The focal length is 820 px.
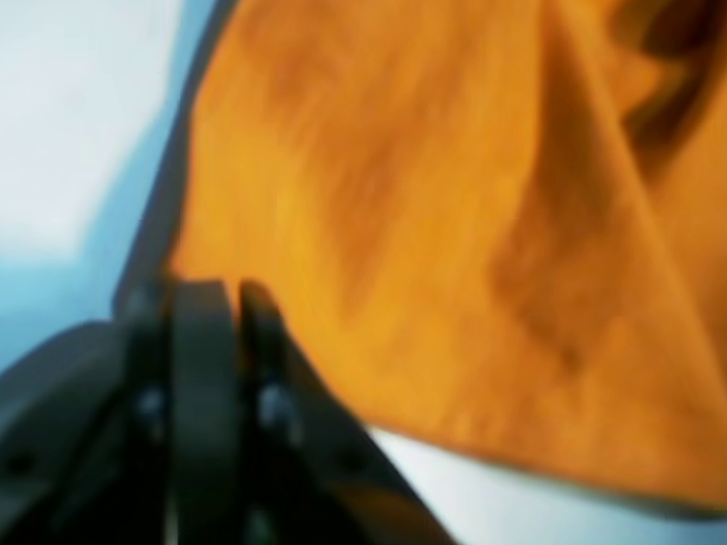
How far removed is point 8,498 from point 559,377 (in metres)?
0.120

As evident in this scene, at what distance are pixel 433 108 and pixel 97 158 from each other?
6.0 cm

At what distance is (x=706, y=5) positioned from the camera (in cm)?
20.7

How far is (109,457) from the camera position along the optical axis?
8.4cm

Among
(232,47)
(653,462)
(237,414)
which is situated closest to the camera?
(237,414)

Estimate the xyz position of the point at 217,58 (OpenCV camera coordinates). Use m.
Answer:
(-0.024, -0.033, 0.133)

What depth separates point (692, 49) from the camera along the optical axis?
0.205 meters

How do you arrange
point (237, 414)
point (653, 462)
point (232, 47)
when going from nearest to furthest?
point (237, 414), point (232, 47), point (653, 462)

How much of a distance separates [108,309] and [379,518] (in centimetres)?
6.3

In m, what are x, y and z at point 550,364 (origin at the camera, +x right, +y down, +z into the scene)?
(0.035, 0.018, 0.169)

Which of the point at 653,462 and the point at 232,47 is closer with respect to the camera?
the point at 232,47

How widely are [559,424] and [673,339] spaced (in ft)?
0.102

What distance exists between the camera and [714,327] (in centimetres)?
20.4

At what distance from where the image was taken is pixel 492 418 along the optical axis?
0.162 m

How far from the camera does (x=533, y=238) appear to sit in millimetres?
170

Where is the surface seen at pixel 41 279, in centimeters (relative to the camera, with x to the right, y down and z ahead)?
(-4.7, 0.1, 11.6)

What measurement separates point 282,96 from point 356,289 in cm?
3.4

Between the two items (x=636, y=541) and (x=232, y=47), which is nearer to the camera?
(x=232, y=47)

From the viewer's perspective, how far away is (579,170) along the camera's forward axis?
173 mm

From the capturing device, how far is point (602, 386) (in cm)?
17.5

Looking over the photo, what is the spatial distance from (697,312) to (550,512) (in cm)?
5.9

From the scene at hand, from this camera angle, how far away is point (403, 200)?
149 millimetres
